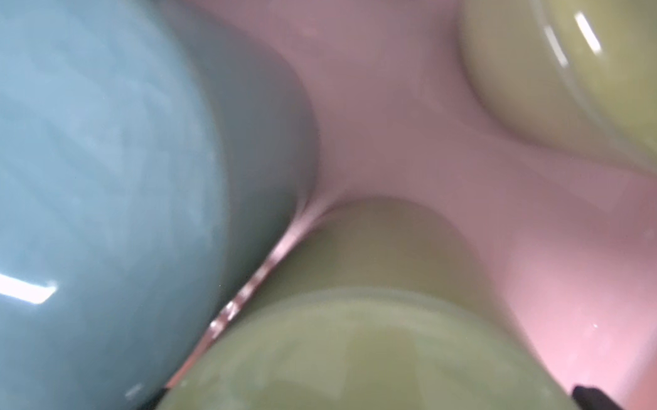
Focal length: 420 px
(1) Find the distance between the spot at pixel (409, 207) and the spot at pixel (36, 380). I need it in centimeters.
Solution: Around 10.0 centimeters.
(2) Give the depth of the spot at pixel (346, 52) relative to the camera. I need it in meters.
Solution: Around 0.138 meters.
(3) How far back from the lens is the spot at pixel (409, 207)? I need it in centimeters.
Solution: Around 13.7 centimeters.
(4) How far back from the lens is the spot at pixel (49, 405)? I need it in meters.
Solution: Around 0.071 meters.
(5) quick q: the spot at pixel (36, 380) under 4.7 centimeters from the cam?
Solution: No.
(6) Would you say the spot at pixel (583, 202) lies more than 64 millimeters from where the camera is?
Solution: Yes.
